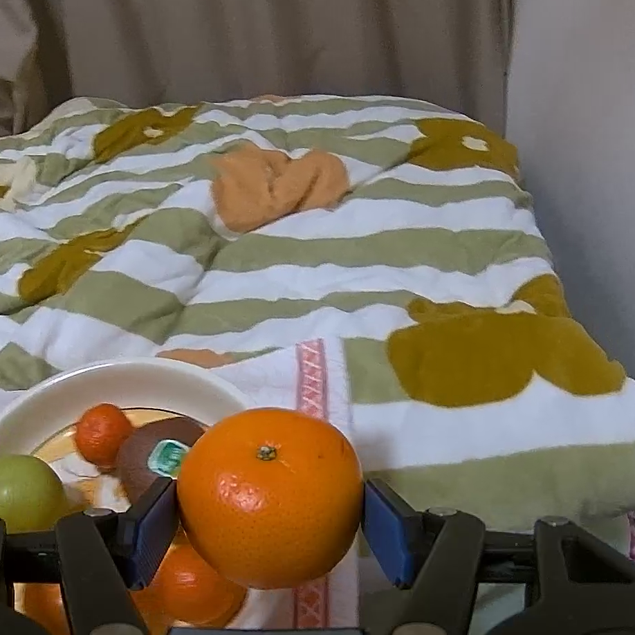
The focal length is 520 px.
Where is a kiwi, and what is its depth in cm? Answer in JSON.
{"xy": [149, 447], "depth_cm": 24.6}
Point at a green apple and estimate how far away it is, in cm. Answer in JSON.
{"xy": [25, 490], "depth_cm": 22.7}
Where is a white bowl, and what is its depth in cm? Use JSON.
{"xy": [168, 384], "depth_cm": 29.6}
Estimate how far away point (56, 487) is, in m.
0.241
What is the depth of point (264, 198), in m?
0.752
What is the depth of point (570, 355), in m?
0.396
